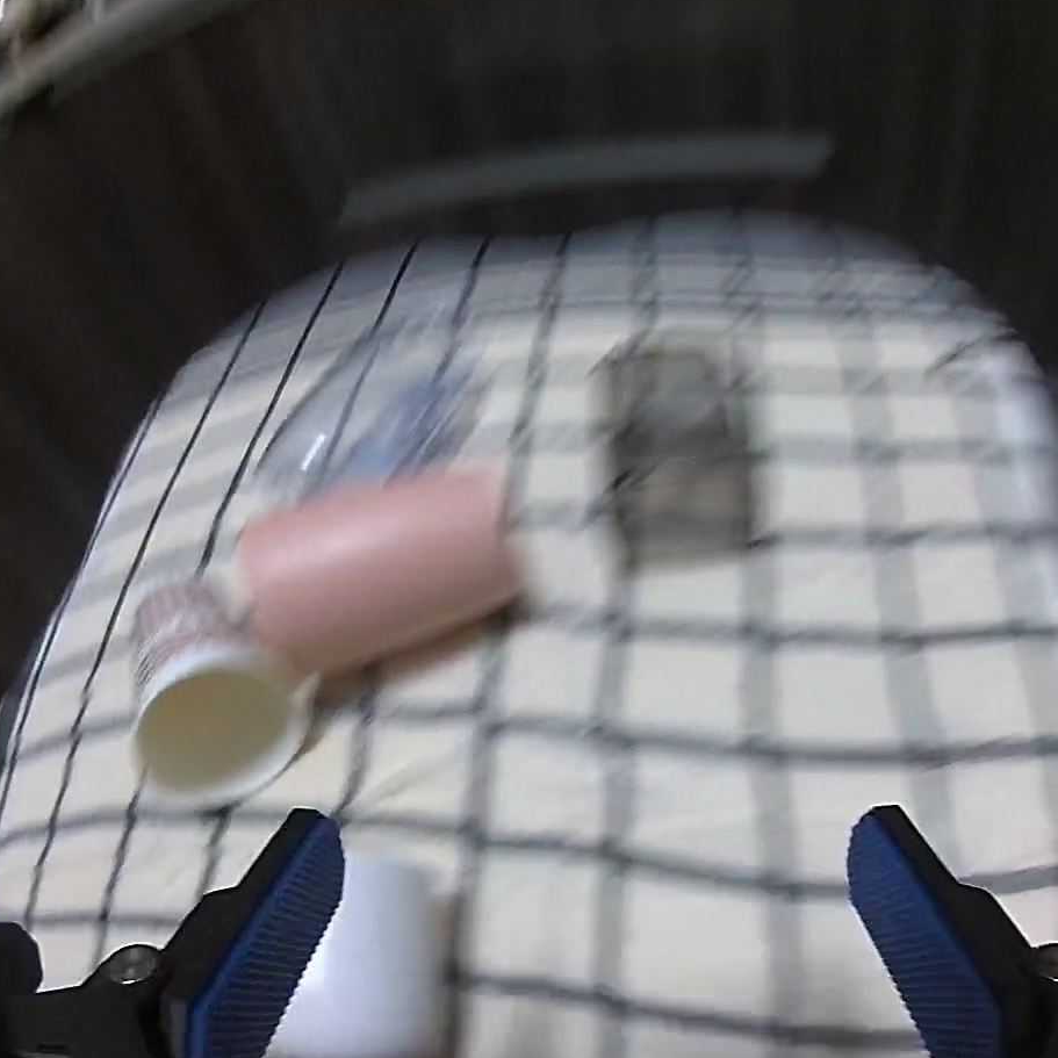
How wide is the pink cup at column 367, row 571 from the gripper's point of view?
0.067 metres or so.

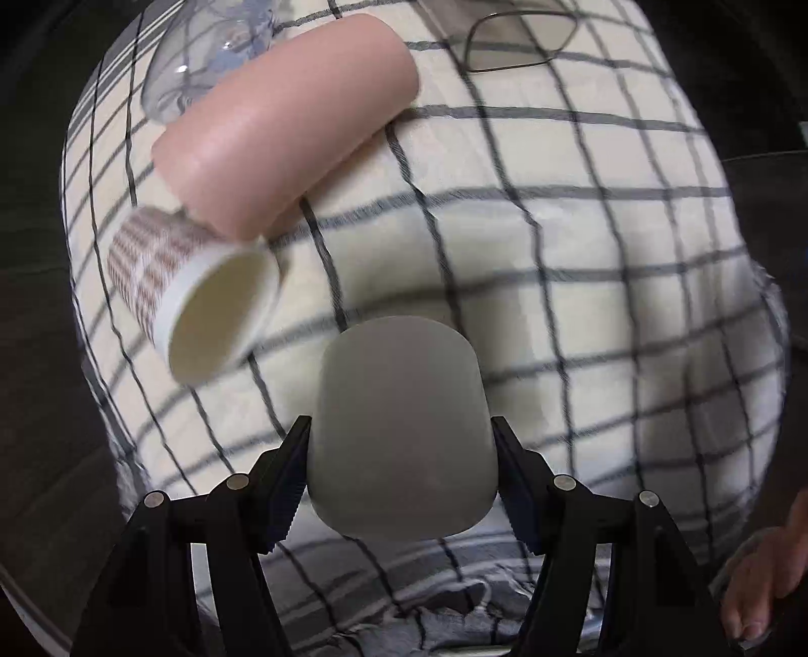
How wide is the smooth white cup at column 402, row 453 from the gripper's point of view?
0.057 metres or so.

